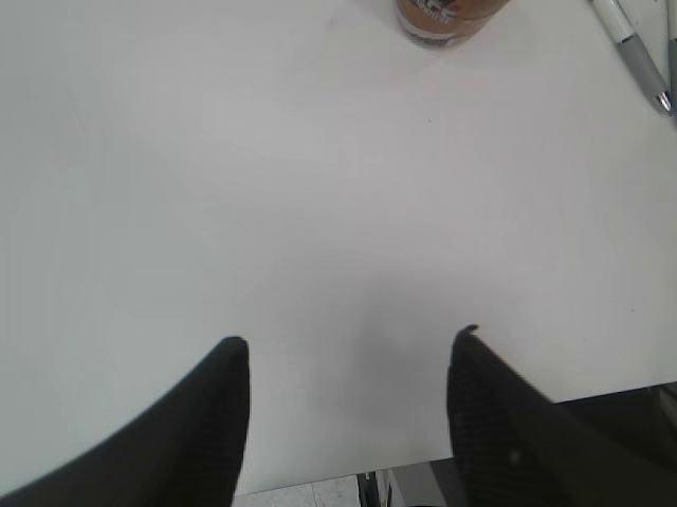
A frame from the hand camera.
The left/right displacement of the bottle relative to the tool tip is 0.047m to the right.
For the fingertips to be even with the bottle, the arm must advance 0.196m.
